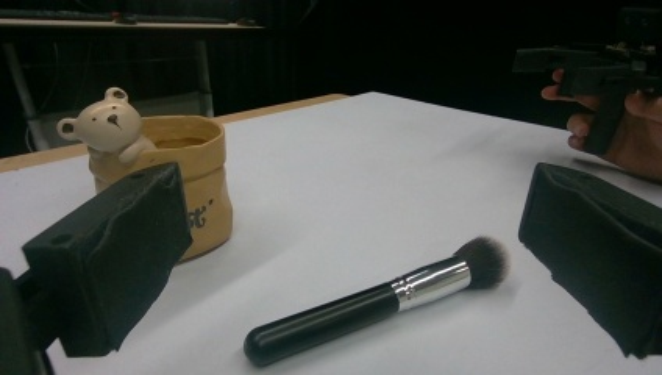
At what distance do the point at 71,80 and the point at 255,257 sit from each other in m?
1.81

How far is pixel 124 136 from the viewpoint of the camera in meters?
0.16

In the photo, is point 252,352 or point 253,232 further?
point 253,232

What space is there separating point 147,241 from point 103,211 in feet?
0.04

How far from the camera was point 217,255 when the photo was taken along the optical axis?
22.1 centimetres

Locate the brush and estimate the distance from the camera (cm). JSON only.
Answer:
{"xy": [375, 305], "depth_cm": 17.2}

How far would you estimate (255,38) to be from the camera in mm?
1358

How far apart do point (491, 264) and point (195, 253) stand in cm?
18.0

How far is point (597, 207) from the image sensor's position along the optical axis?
0.07 metres

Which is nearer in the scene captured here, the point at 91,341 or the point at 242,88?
the point at 91,341

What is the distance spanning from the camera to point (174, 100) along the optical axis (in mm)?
1710

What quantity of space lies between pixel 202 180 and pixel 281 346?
0.10 meters

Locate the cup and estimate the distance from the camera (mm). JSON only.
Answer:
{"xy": [209, 185], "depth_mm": 203}

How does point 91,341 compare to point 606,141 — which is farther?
point 606,141

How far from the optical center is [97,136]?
158 millimetres

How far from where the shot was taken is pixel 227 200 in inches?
8.89

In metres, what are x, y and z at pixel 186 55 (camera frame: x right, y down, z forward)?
(-0.770, -0.704, 1.795)

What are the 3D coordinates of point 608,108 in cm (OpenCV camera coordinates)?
(27.9, -8.0, 33.9)

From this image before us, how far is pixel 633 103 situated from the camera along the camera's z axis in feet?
1.03
